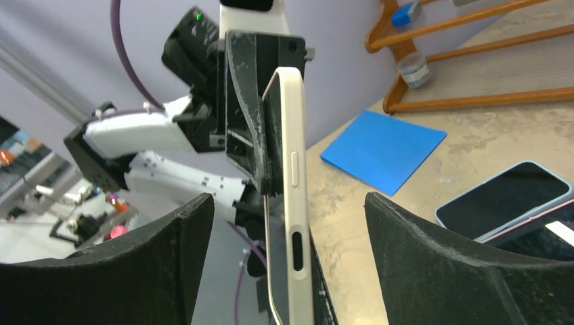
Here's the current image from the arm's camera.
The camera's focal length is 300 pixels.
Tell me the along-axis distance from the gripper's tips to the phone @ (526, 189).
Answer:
Roughly 131 mm.
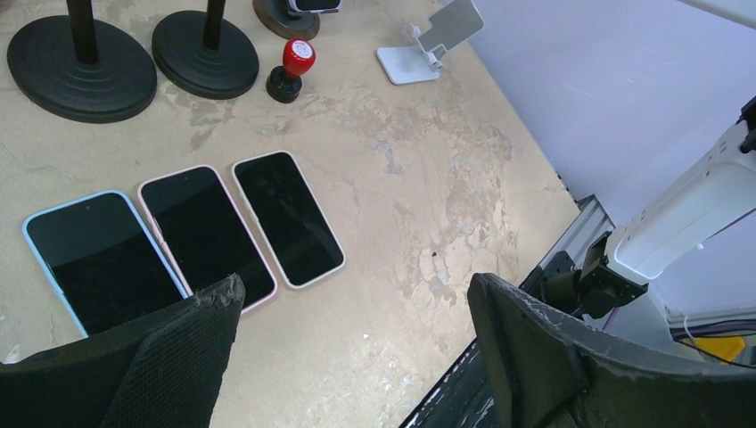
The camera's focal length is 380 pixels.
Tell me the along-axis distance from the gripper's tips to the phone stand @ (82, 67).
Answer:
Roughly 256 mm.
